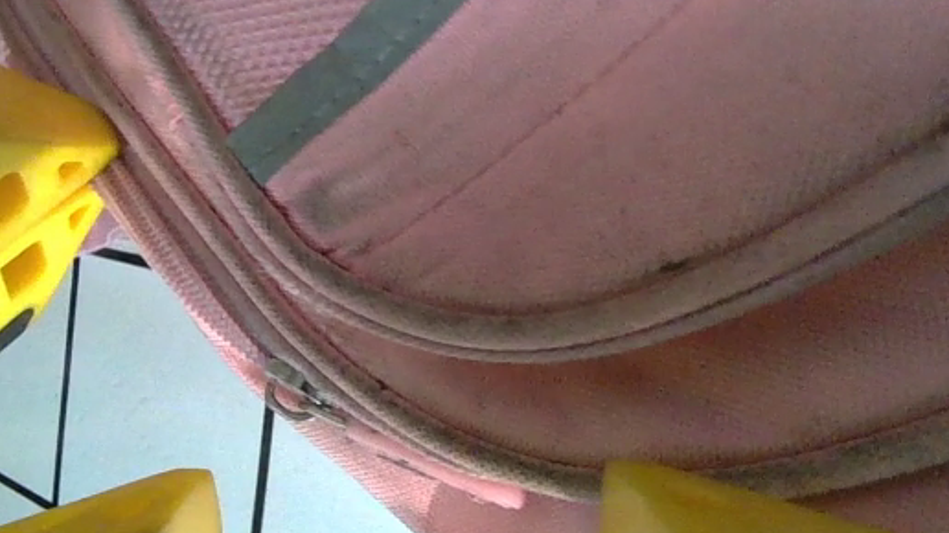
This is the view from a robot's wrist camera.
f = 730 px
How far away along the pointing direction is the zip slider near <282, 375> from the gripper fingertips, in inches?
about 1.5in
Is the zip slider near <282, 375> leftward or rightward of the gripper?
left
